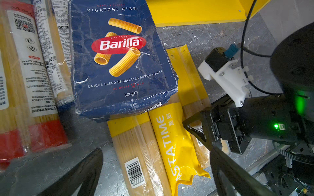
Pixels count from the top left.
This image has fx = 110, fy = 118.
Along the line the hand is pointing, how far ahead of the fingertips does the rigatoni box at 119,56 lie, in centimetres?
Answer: 12.2 centimetres
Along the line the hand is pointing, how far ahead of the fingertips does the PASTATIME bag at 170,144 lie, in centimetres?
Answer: 7.9 centimetres
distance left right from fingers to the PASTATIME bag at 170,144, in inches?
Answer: right 1.0 inches
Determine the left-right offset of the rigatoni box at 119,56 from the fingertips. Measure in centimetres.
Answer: left 5.8 centimetres
